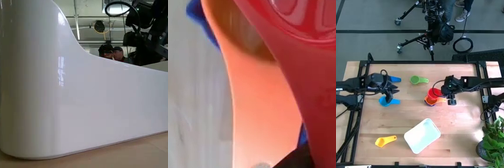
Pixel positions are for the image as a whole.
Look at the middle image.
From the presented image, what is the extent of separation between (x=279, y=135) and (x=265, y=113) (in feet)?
0.04

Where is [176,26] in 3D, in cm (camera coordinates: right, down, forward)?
(-4.7, -3.7, 20.6)

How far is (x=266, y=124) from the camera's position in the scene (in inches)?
5.32

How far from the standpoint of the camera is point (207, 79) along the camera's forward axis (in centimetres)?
19.7

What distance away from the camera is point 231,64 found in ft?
0.45

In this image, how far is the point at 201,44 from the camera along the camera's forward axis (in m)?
0.20

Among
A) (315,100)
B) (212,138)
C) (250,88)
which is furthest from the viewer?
(212,138)

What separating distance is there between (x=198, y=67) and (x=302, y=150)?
0.12 m

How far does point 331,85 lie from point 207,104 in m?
0.13

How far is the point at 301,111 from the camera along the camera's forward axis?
81 mm

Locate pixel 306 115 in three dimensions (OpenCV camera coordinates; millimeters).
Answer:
(16, 9, 80)

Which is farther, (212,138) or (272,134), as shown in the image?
(212,138)

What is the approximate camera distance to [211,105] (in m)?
0.19

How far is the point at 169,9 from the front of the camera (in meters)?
0.21

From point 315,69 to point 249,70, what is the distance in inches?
2.39

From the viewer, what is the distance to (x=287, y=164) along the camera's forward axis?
0.08 m

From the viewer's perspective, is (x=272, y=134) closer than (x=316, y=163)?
No

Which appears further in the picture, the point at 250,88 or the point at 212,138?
the point at 212,138

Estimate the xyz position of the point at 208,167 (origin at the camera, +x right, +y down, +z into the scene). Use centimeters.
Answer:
(-2.6, 5.3, 18.7)

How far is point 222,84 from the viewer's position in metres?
0.20

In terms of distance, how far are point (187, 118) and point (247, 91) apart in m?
0.07

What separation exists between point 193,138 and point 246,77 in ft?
0.25

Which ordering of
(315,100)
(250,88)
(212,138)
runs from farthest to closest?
(212,138)
(250,88)
(315,100)
